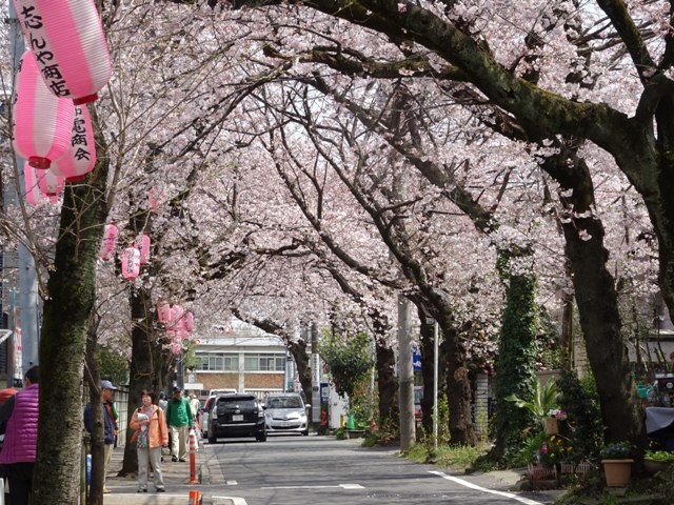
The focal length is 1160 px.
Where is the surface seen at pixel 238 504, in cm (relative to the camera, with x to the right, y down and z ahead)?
(-140, 359, 1656)

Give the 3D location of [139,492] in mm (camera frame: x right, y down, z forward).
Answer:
(-3306, 4029, 19500)

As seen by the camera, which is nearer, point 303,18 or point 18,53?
point 18,53

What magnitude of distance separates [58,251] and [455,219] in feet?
64.4

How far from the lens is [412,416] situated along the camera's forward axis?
3109 centimetres

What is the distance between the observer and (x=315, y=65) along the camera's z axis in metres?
19.5

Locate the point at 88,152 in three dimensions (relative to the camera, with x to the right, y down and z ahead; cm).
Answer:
(-219, -89, 1028)

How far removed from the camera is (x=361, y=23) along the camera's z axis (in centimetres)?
1265

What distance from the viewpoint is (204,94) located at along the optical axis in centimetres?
1739

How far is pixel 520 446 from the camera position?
864 inches

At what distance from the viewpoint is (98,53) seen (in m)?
7.91

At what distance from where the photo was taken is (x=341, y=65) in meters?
15.1

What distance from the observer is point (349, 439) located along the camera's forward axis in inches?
1766

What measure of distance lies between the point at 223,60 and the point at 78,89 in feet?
30.9

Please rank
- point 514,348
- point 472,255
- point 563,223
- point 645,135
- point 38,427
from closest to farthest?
point 38,427 < point 645,135 < point 563,223 < point 514,348 < point 472,255

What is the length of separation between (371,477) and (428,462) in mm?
4486

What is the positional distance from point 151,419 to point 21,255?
196 inches

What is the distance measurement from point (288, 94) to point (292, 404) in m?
30.6

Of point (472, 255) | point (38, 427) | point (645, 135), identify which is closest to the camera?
point (38, 427)

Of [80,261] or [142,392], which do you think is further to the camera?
[142,392]

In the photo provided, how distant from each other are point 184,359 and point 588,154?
51275mm

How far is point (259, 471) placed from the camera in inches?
964

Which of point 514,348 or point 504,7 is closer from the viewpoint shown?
point 504,7
